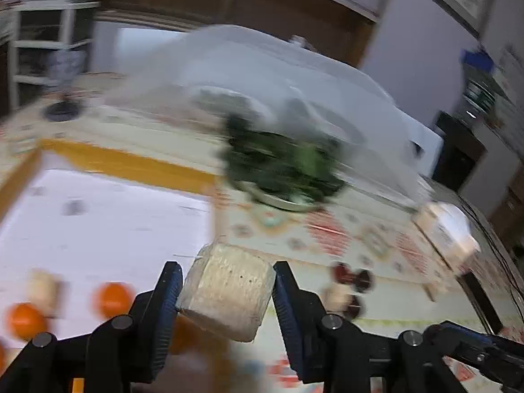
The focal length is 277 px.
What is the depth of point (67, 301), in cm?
19.3
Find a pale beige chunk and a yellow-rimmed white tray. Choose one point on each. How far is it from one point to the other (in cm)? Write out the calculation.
Pale beige chunk: pixel (229, 297), depth ≈ 10.0 cm
Yellow-rimmed white tray: pixel (122, 157), depth ≈ 30.7 cm
Offset in the image plane ≈ 15.0 cm
Depth offset = 30.7 − 10.0 = 20.7 cm
Total distance = √(offset in the image plane² + depth offset²) = √(15.0² + 20.7²) = 25.6 cm
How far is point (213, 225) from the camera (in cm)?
30.3
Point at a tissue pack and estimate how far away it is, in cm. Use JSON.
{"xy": [444, 229], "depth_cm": 40.5}
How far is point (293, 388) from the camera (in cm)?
19.2
